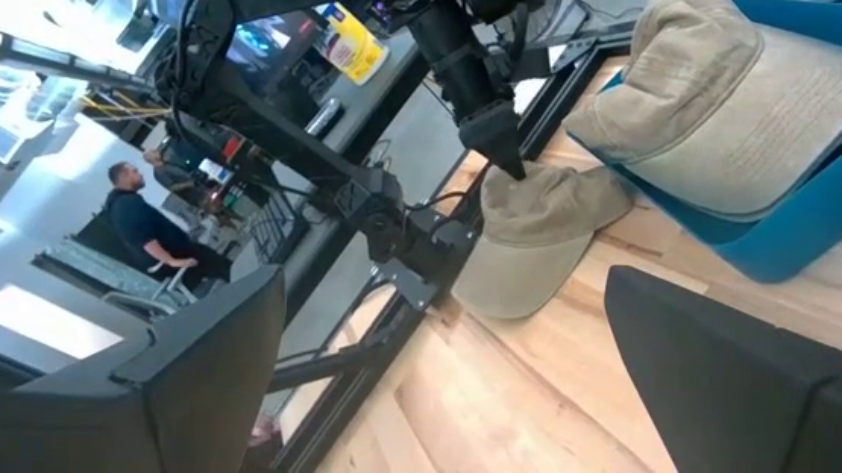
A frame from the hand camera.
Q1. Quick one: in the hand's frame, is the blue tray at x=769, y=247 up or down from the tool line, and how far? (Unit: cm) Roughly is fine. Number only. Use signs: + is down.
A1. 8

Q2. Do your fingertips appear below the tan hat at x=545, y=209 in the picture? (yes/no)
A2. Yes.

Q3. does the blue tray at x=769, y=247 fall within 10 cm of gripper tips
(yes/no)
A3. No.

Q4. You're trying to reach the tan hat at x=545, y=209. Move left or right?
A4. right

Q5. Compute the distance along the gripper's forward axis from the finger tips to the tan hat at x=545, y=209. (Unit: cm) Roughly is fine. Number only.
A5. 36

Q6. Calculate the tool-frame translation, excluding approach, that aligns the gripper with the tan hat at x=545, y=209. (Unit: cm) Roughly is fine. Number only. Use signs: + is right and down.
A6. 13, 12

